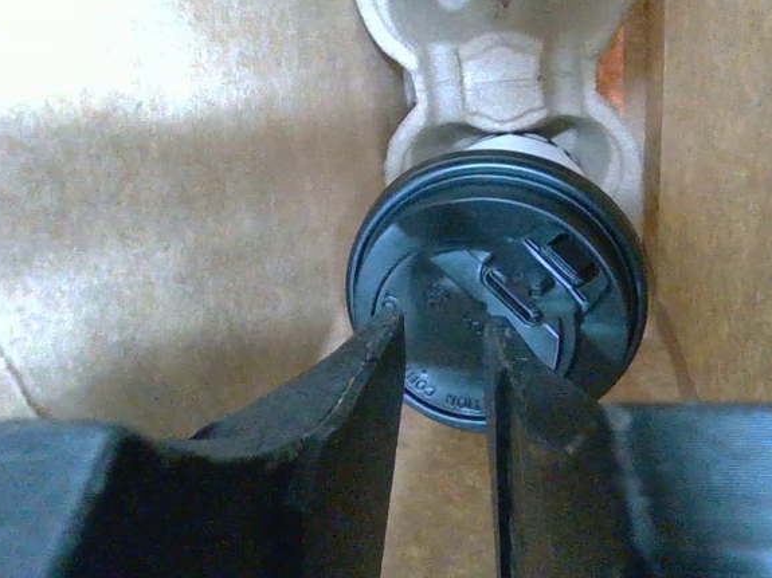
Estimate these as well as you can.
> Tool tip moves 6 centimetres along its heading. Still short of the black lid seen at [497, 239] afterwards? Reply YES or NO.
NO
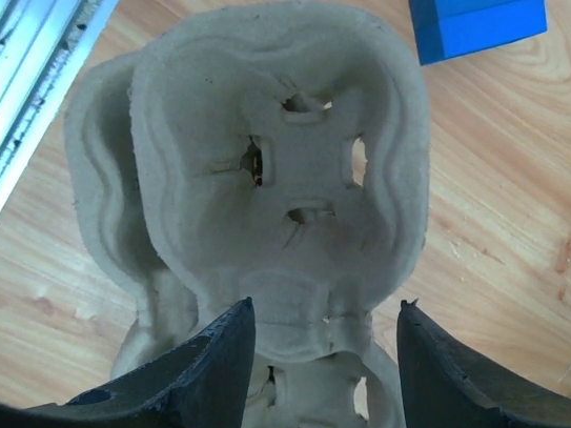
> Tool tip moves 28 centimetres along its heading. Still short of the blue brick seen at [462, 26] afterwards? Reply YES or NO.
NO
